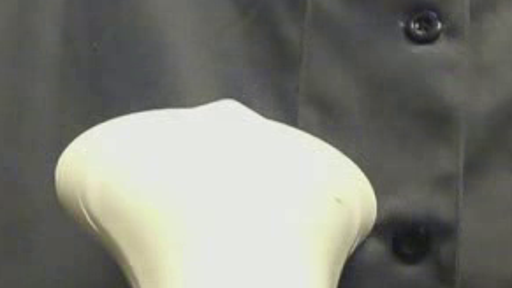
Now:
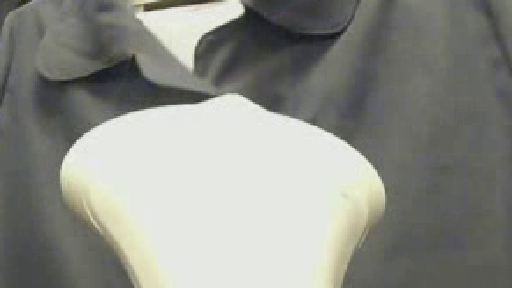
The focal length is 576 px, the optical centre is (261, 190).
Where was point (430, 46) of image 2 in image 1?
out of view
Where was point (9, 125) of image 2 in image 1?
out of view
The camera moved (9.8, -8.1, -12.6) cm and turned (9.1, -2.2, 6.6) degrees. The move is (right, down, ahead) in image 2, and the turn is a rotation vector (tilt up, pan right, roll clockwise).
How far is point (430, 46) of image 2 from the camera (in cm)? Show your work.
In image 1: out of view, so can't triangulate
Depth ≈ 34.6 cm
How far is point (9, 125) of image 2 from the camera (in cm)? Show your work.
In image 1: out of view, so can't triangulate
Depth ≈ 40.9 cm
